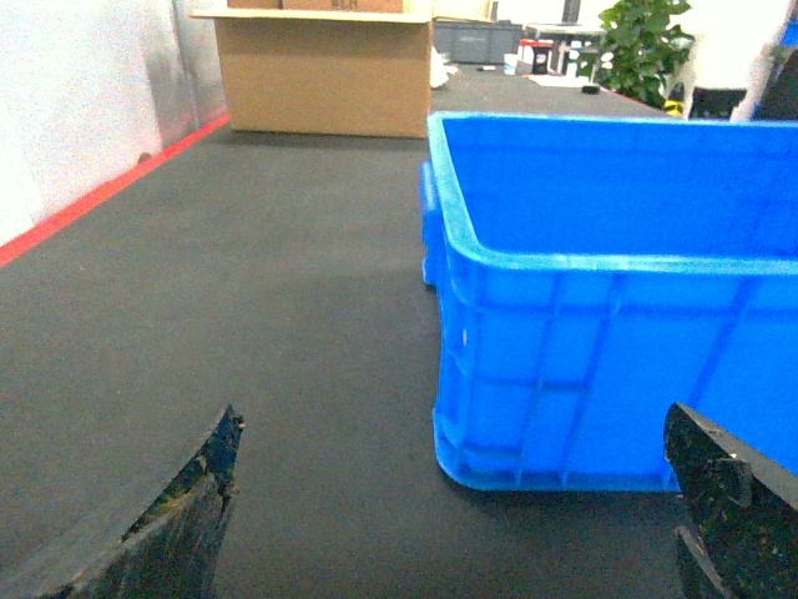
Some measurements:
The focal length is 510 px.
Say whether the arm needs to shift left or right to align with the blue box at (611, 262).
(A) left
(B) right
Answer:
B
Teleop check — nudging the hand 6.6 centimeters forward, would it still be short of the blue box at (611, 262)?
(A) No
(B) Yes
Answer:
B
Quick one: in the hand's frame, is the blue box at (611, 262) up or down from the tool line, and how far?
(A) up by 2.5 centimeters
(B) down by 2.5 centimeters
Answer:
B
